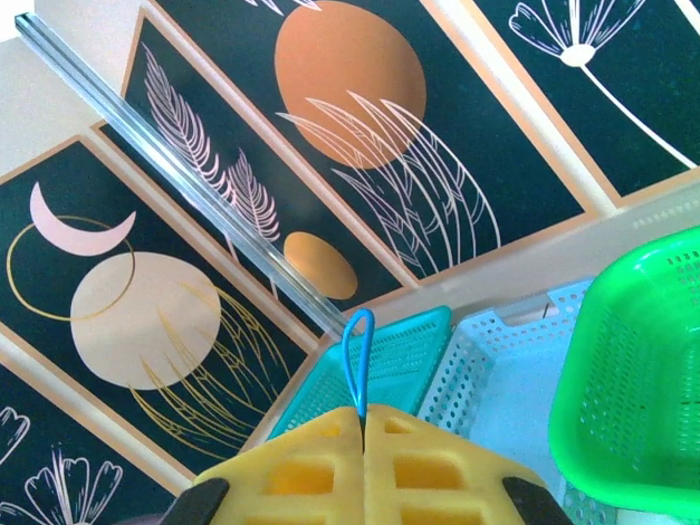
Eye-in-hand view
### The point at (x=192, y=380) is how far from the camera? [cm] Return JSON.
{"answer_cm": 80.3}

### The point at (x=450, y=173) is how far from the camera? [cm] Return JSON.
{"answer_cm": 59.5}

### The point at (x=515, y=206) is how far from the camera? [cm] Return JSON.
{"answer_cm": 57.8}

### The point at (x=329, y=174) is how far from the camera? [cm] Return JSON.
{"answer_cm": 71.1}

